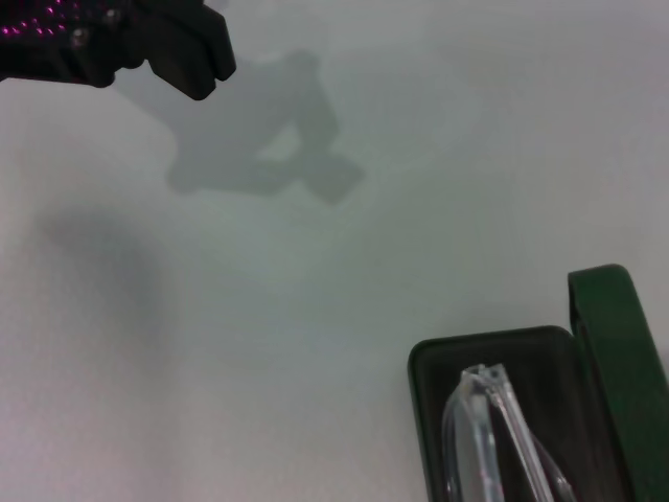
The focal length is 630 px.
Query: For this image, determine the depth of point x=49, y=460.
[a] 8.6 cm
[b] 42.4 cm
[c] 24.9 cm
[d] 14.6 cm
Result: c
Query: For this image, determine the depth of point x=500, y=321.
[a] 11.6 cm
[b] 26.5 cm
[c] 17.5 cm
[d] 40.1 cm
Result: b
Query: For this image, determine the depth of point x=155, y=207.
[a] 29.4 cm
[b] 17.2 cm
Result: a
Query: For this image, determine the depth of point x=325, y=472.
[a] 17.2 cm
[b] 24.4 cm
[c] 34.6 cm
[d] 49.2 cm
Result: b
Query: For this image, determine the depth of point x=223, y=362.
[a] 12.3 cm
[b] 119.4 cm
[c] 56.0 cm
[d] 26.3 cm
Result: d
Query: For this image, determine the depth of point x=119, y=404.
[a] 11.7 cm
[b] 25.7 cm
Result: b
